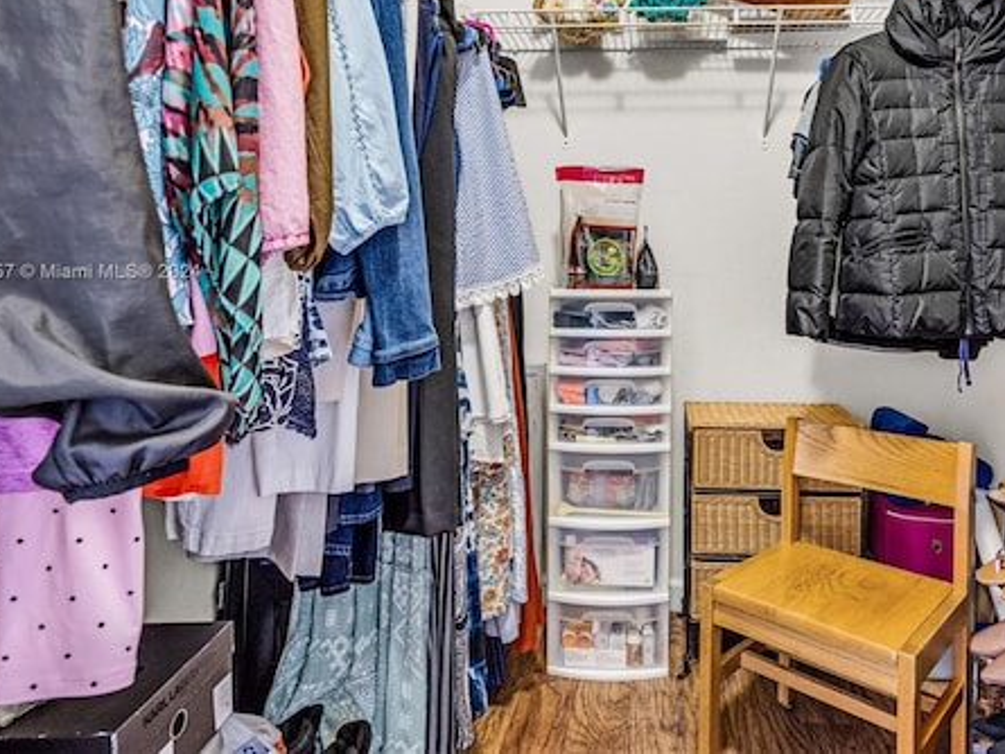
Q: Now find how far the wicker basket at [762, 414] is from the clothes on hangers at [949, 183]. Roughly is fine. Reply in plain English.
A: The Euclidean distance from the clothes on hangers at [949, 183] to the wicker basket at [762, 414] measures 0.9 m.
Q: Can you tell how far the clothes on hangers at [949, 183] is from the camera? Roughly is fine. Reply in plain English.
A: The clothes on hangers at [949, 183] appears at a camera distance of 1.7 m.
Q: Say the depth of the wicker basket at [762, 414]. Roughly is fine. Reply in plain English.
A: From the lens, the wicker basket at [762, 414] is about 2.3 m away.
